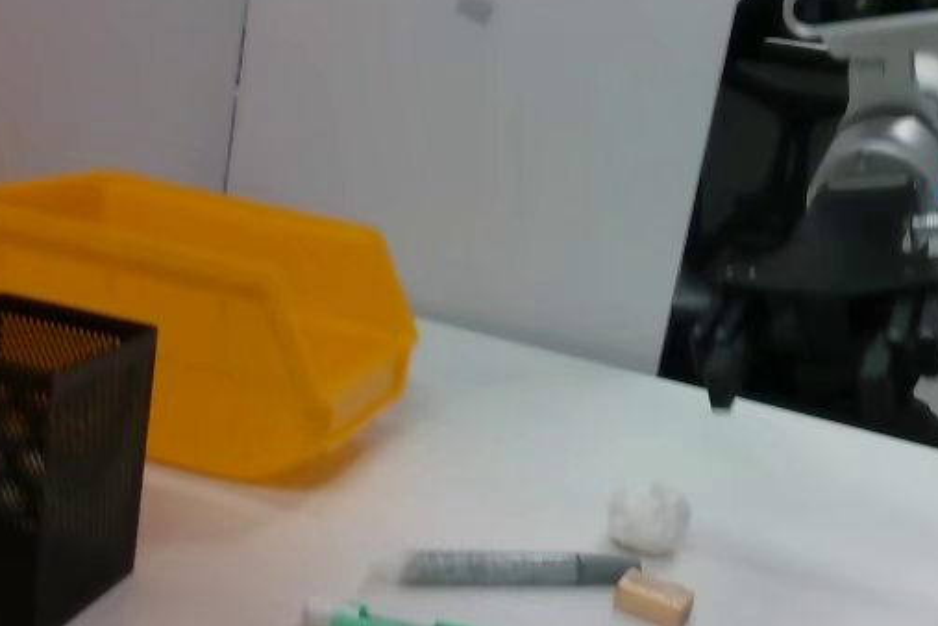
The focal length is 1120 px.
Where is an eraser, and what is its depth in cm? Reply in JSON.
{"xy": [652, 599], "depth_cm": 50.7}
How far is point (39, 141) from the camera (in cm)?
70.6
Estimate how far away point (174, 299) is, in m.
0.548
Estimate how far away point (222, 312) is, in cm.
54.4
